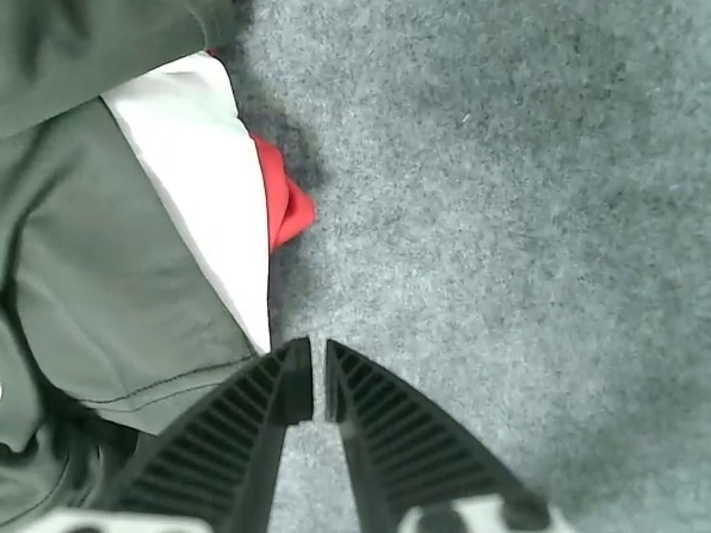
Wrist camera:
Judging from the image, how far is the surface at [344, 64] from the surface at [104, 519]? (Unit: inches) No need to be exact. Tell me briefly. I'd say 6 in.
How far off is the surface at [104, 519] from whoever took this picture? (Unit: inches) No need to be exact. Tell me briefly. 3 in from the camera.
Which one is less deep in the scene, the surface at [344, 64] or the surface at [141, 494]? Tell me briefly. The surface at [141, 494] is closer to the camera.
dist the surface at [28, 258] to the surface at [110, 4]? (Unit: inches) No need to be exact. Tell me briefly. Best guess: 3 in.
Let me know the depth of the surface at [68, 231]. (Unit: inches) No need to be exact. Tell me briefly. 6 in or so.
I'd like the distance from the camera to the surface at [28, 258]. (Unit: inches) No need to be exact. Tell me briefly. Estimated at 6 in.
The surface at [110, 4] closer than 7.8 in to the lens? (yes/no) yes
